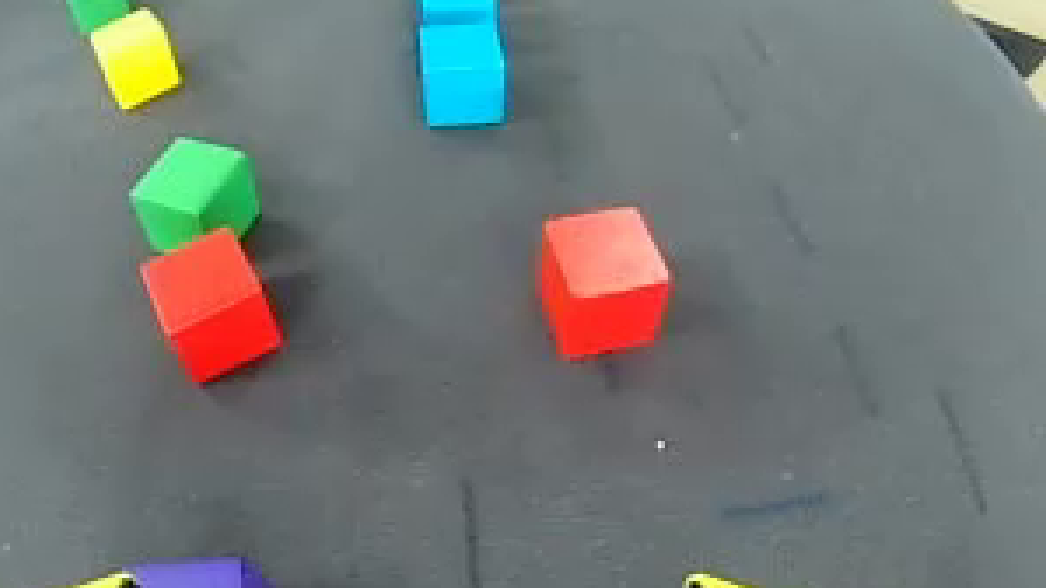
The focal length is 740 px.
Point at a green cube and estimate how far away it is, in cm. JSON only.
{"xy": [194, 194], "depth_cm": 22.8}
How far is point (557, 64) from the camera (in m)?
0.31
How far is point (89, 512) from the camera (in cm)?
19.7
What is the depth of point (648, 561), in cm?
18.4
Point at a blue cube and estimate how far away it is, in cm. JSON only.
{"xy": [467, 82], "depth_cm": 26.6}
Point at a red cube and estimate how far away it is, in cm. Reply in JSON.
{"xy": [606, 285], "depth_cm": 19.9}
